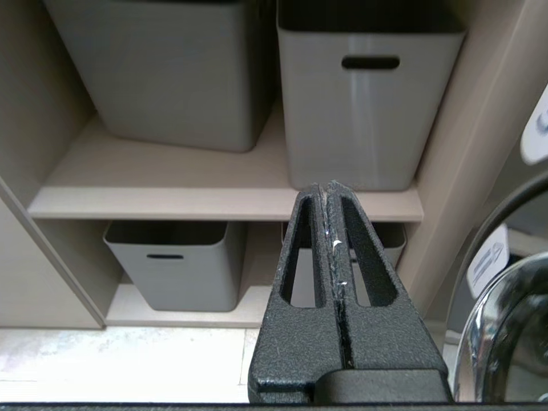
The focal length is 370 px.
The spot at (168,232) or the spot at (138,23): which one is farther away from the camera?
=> the spot at (168,232)
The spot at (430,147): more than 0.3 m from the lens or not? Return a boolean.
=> true
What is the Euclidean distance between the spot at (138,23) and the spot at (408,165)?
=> roughly 0.507 m
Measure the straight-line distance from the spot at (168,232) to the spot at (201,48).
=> roughly 0.497 m
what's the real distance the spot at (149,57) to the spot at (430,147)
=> roughly 0.508 m
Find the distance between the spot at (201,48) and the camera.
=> roughly 0.620 m
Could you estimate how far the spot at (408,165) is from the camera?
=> roughly 0.637 m
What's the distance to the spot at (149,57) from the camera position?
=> roughly 0.653 m
